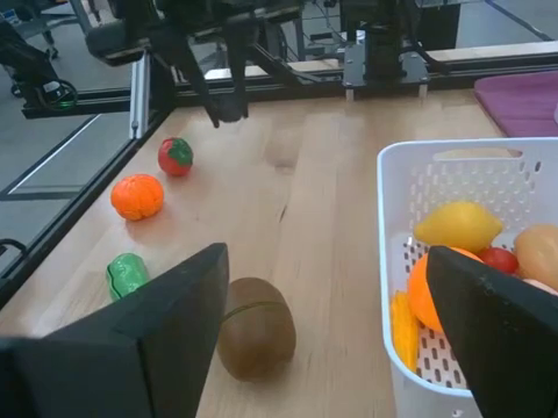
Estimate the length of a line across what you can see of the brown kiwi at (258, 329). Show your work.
Real span ≈ 5.9 cm
Edges: (249, 379), (268, 284)
Apparent span = sqrt((268 - 249)^2 + (379 - 284)^2) = 97 px
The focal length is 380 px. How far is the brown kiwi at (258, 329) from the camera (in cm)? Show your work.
Distance = focal length * real span / apparent span = 380 * 5.9 / 97 = 23.1 cm
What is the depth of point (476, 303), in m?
0.08
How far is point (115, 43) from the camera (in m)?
0.31
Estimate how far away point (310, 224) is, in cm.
35.9
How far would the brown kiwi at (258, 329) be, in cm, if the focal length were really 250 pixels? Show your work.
Distance = focal length * real span / apparent span = 250 * 5.9 / 97 = 15.2 cm
